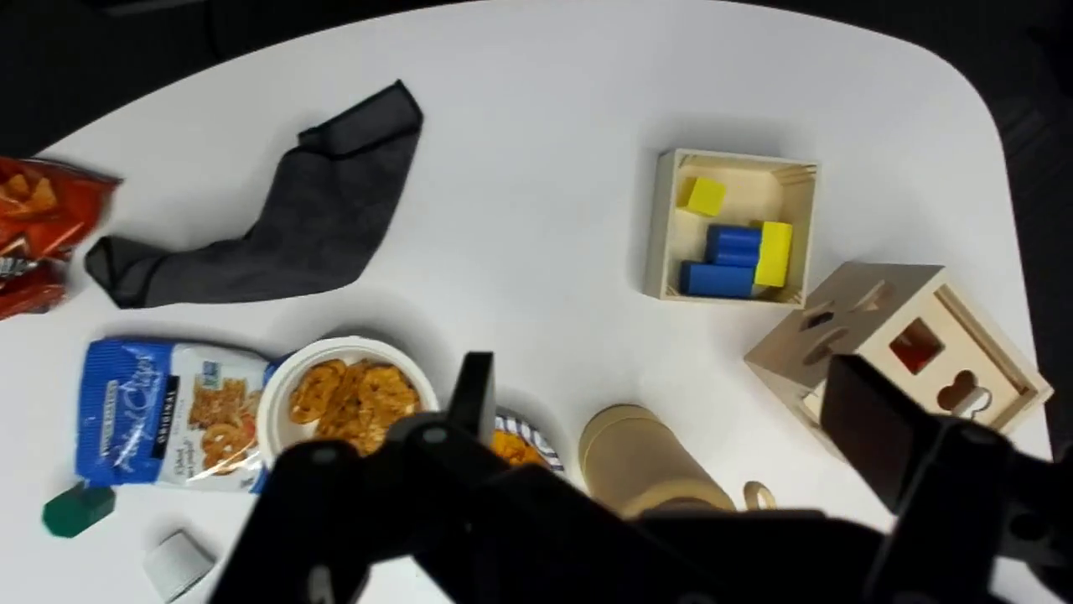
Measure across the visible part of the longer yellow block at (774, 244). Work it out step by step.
Real size ≈ 6.0 cm
Edges: (769, 287), (777, 222)
Size in pixels = √((777 - 769)² + (287 - 222)²) = 65 px
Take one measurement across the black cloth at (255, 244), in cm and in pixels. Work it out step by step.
Real size ≈ 26.1 cm
Edges: (135, 308), (412, 161)
Size in pixels = √((412 - 135)² + (308 - 161)²) = 314 px
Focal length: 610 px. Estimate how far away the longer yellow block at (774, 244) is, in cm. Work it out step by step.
Depth = focal length · real size / size in pixels = 610 · 6.0 / 65 = 56.3 cm
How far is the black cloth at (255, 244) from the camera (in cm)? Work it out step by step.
Depth = focal length · real size / size in pixels = 610 · 26.1 / 314 = 50.7 cm
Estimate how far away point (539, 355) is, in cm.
60.5
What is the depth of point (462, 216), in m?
0.587
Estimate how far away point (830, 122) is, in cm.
59.8
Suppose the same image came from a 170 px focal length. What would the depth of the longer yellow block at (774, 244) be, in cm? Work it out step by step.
Depth = focal length · real size / size in pixels = 170 · 6.0 / 65 = 15.7 cm
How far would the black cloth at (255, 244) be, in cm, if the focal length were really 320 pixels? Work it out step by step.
Depth = focal length · real size / size in pixels = 320 · 26.1 / 314 = 26.6 cm
